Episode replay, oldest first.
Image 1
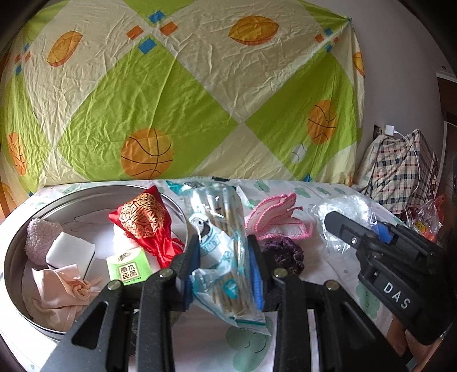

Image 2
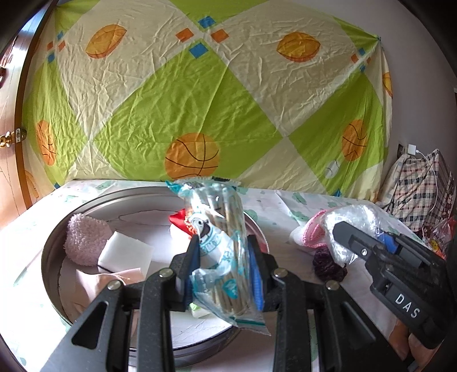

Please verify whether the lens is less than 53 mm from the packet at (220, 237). nope
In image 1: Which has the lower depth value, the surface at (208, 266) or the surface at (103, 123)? the surface at (208, 266)
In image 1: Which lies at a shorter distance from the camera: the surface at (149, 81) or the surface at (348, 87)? the surface at (149, 81)
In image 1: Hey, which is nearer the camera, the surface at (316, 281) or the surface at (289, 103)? the surface at (316, 281)
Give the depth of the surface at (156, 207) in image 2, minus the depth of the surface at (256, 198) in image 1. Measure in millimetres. -112 mm
